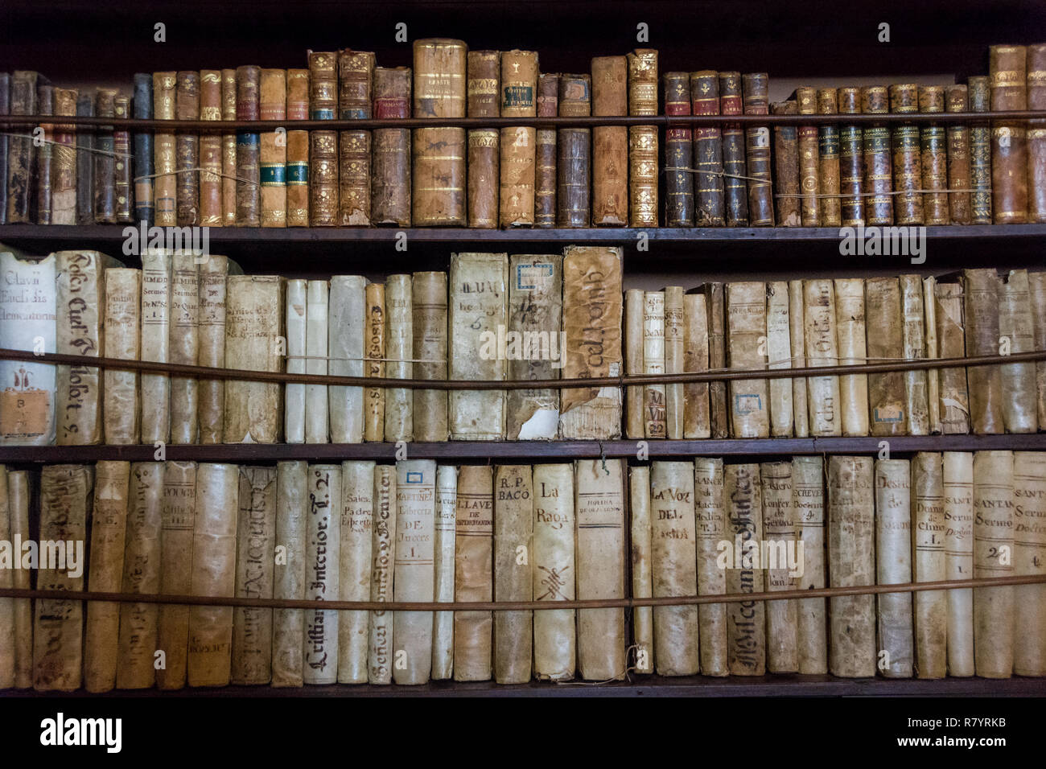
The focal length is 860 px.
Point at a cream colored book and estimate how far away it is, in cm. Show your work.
Location: (96, 574)
Opposite edges: (84, 688), (109, 462)
Apparent size = √((109 − 84)² + (688 − 462)²) = 227 px
Physical size ≈ 21.0 cm
Depth = focal length × physical size / apparent size = 860 × 21.0 / 227 = 79.6 cm
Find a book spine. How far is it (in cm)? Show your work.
Location: (512, 571)
Opposite edges: (512, 465), (512, 682)
Apparent size = 682 − 465 = 217 px
Physical size ≈ 20.8 cm
Depth = focal length × physical size / apparent size = 860 × 20.8 / 217 = 82.4 cm
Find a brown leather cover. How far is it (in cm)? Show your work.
Location: (1008, 135)
Opposite edges: (1006, 45), (1010, 223)
Apparent size = √((1010 − 1006)² + (223 − 45)²) = 178 px
Physical size ≈ 17.0 cm
Depth = focal length × physical size / apparent size = 860 × 17.0 / 178 = 82.1 cm
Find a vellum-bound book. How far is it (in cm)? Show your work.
Location: (413, 568)
Opposite edges: (411, 683), (415, 459)
Apparent size = √((415 − 411)² + (683 − 459)²) = 224 px
Physical size ≈ 21.3 cm
Depth = focal length × physical size / apparent size = 860 × 21.3 / 224 = 81.8 cm
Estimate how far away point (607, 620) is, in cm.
81.0
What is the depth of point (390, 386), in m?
0.803
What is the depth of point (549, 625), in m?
0.812
